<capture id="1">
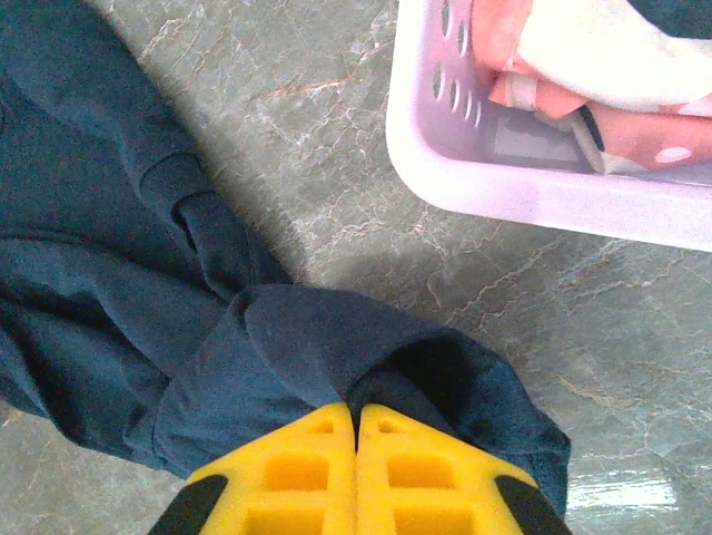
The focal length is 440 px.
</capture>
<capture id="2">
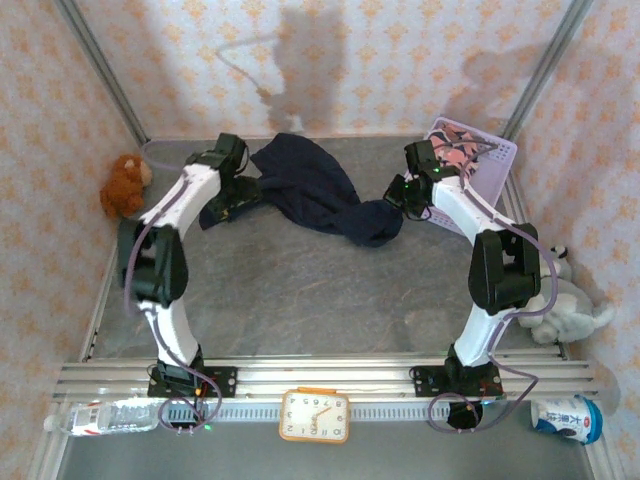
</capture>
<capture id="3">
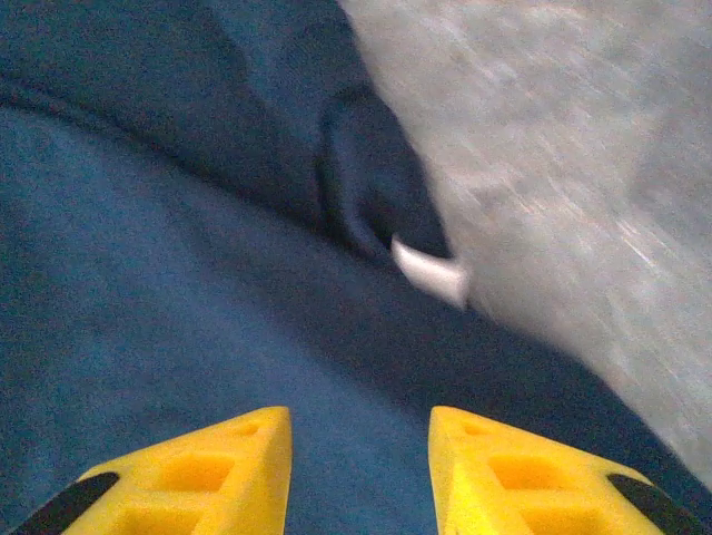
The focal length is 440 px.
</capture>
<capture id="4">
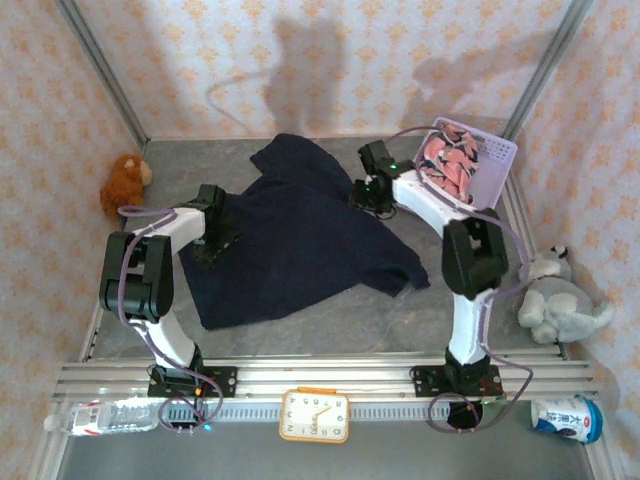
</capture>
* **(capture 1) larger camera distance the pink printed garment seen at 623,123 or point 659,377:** point 659,377
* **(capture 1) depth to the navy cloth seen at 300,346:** 12.0 centimetres
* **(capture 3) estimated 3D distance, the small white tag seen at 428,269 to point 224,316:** 8.4 centimetres
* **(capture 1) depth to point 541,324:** 17.0 centimetres
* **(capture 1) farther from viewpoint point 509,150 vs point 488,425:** point 509,150
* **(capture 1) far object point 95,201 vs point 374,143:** point 95,201
